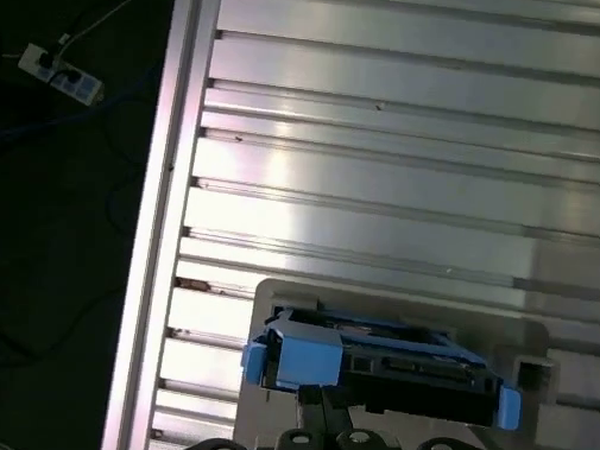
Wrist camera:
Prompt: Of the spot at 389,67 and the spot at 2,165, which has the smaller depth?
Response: The spot at 389,67.

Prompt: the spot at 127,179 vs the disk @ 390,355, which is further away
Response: The spot at 127,179.

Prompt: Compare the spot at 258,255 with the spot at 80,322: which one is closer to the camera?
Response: The spot at 258,255.

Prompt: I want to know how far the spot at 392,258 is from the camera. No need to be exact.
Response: ~361 millimetres.

